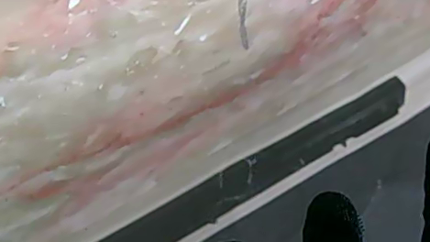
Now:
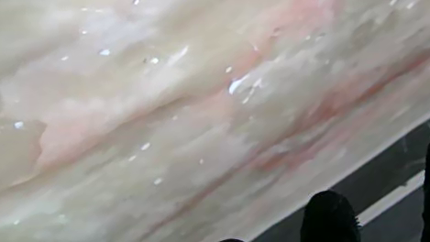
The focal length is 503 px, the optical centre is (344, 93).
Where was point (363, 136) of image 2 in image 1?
[174, 168]
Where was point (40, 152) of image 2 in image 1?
out of view
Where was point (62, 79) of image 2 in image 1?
out of view
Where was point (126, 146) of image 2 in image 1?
out of view
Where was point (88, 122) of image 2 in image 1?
out of view
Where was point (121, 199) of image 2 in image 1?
out of view
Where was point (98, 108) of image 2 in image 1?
out of view
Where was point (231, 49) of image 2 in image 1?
out of view
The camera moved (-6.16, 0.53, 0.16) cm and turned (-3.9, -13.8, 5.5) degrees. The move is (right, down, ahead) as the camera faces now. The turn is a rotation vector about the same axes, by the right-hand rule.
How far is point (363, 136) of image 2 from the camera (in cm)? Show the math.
In image 1: (174, 168)
Lens distortion: small
With the camera's turn undone = (174, 168) rotated by (3.9, 13.8, -5.5) degrees = (308, 140)
Parallax in x = 308 − 363 = -55 px
Pixels from centre = 308 − 344 = -36 px
Depth = (focal length × move right − pixels from centre × move ahead) / parallax = (503 × (-6.16) − (-36) × 0.16) / (-55) = (-3098.48 − (-5.76)) / (-55) = -3092.72 / (-55) = 56.2 cm
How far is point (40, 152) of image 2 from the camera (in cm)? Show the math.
In image 1: out of view, so can't triangulate
Estimated depth ≈ 21.9 cm
